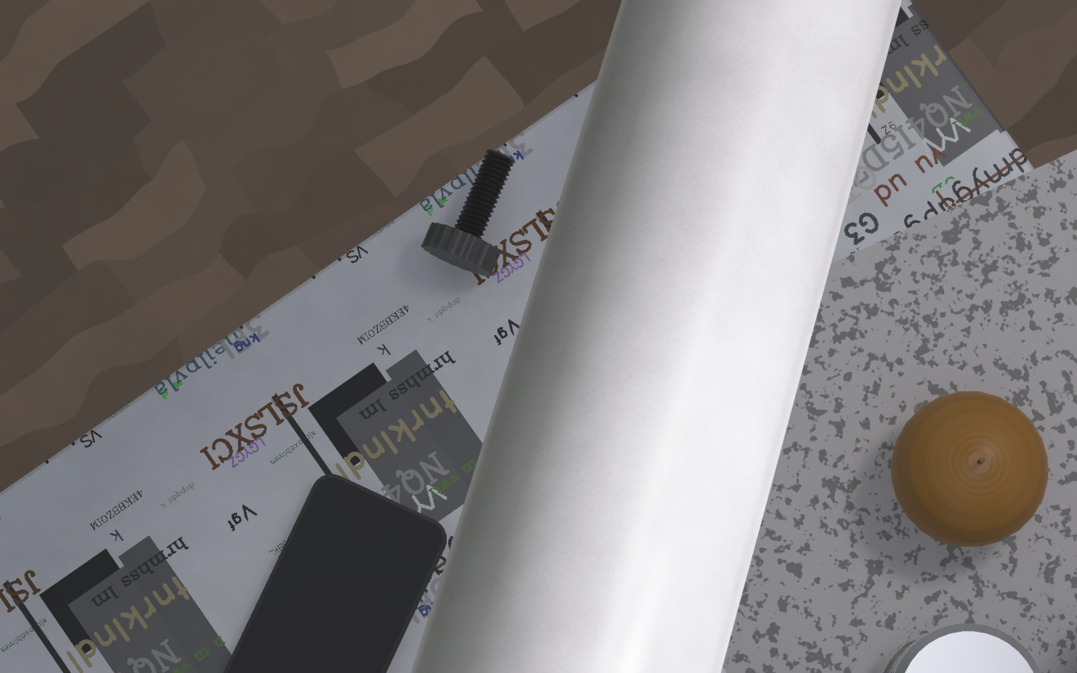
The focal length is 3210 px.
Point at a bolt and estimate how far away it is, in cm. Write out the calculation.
Location: (473, 221)
Edges: (454, 265), (502, 153)
Span in pixels = √((502 - 454)² + (265 - 153)²) = 122 px
Physical span ≈ 6.2 cm
Depth = focal length · physical span / span in pixels = 3210 · 6.2 / 122 = 163.1 cm
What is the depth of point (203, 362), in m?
1.631
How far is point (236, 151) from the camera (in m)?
2.331
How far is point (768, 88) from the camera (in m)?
0.934
